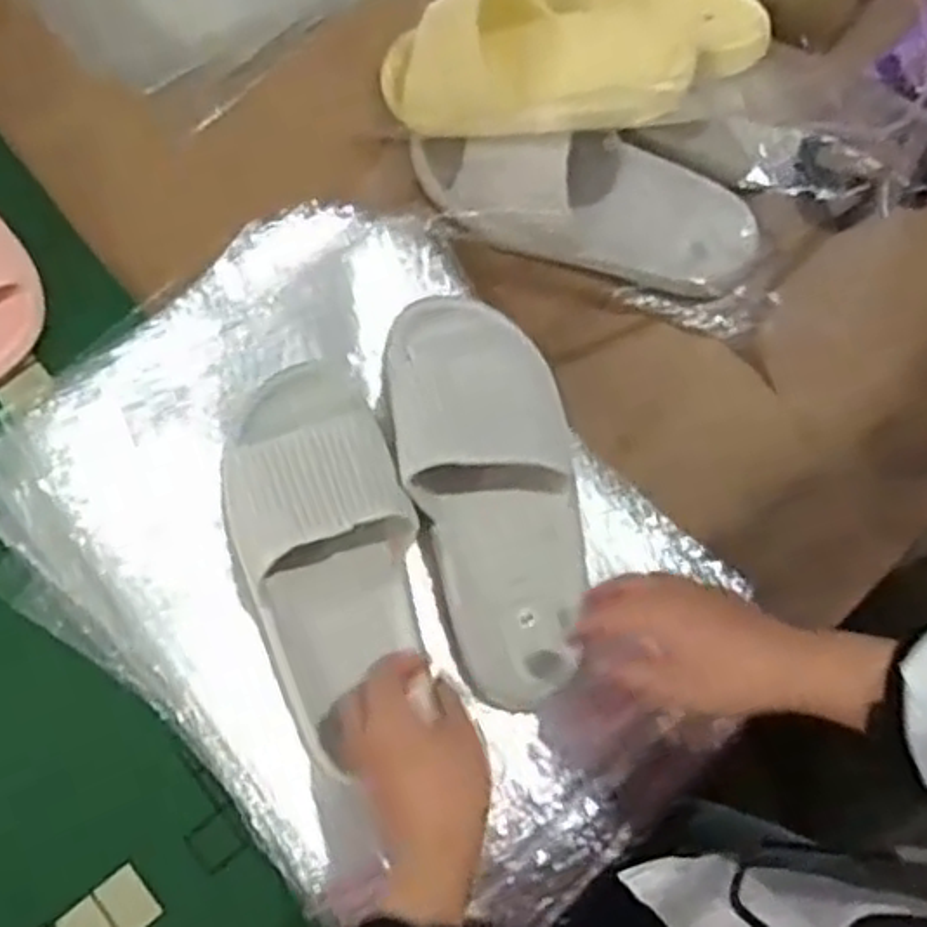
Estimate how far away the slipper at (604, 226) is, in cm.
73.4
